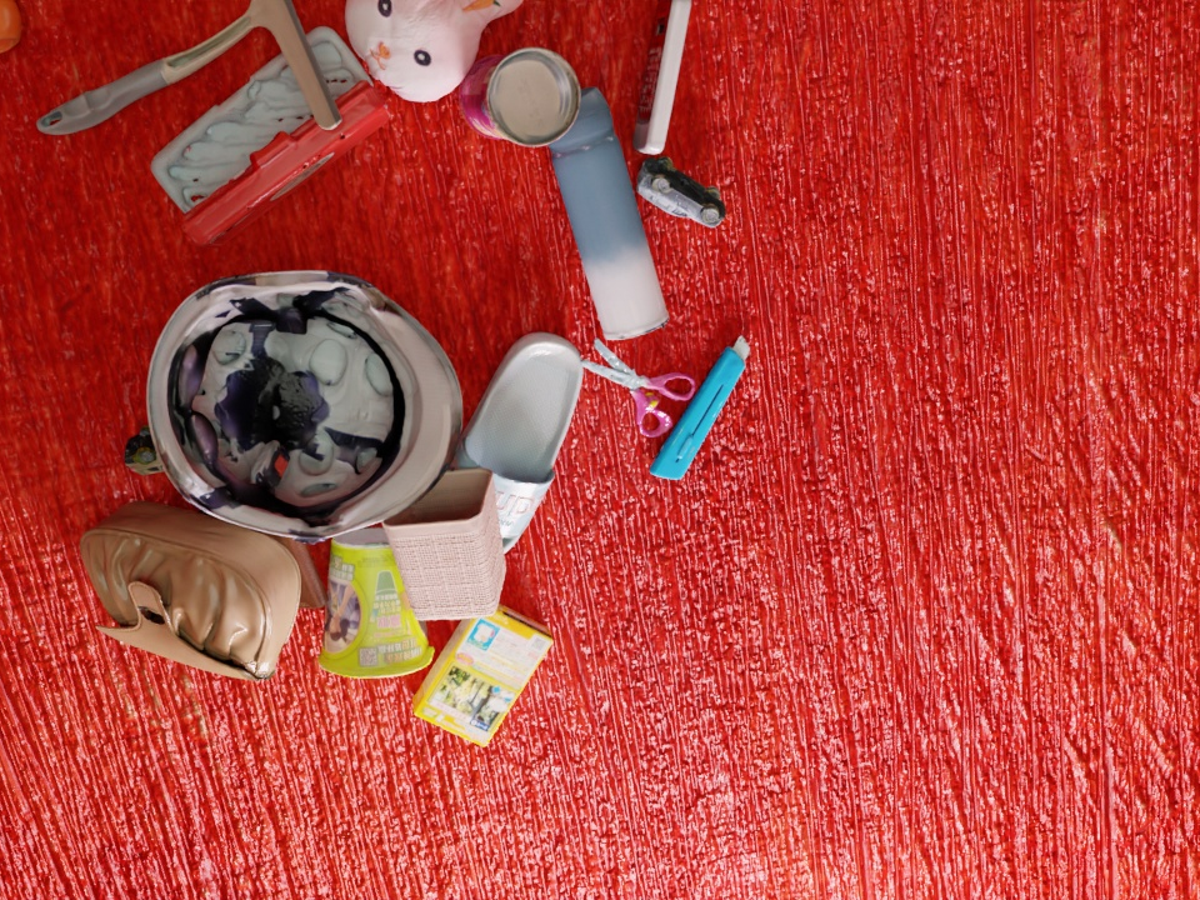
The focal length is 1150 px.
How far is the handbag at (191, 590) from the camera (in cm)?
103.5
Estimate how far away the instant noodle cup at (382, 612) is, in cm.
109.2
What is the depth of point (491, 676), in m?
1.151
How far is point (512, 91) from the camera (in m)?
0.886
